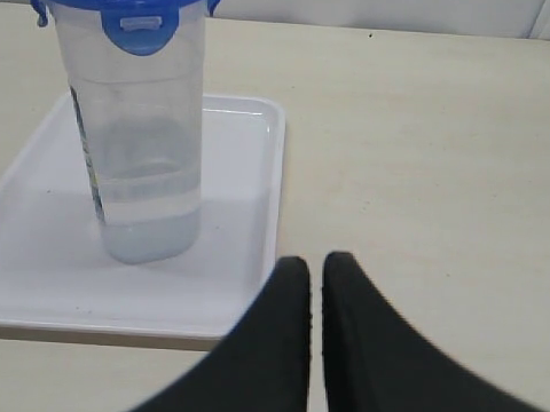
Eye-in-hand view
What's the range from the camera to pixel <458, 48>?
0.652 m.
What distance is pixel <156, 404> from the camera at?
0.065 m.
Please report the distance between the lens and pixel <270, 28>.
0.659 m.
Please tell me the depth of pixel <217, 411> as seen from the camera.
0.062 m.
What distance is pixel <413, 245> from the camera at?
0.390 m.
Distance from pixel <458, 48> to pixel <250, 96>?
0.283 m.
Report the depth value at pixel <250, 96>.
0.528 m.
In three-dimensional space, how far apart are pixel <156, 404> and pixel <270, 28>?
0.639 m.
